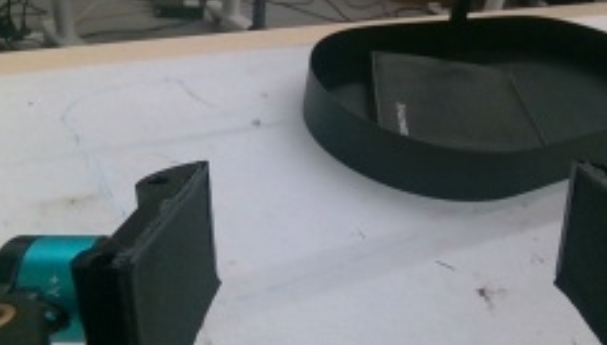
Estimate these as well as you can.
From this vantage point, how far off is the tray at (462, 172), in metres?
0.264 m.
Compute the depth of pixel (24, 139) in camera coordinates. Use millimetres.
275 mm.
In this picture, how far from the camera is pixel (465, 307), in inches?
8.4 in.
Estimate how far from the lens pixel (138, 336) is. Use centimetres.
7.6 cm.
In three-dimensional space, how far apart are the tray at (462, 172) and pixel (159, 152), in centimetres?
14.9 cm.
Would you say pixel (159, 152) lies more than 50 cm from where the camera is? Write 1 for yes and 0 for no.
0
